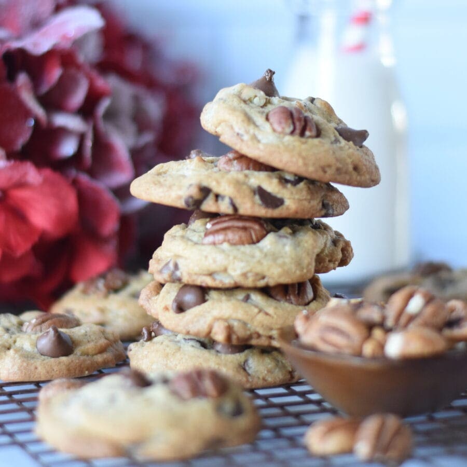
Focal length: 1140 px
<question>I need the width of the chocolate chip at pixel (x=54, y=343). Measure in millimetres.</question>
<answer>14 mm.</answer>
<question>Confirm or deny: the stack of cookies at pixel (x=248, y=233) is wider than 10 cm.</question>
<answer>No.</answer>
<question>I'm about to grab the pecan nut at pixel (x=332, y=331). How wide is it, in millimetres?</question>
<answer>14 mm.</answer>
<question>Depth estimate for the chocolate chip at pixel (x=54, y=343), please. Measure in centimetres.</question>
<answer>41.8 cm.</answer>
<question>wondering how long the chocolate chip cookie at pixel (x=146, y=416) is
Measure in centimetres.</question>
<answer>6.4 cm.</answer>
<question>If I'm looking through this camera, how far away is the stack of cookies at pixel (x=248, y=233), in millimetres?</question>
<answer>395 mm.</answer>
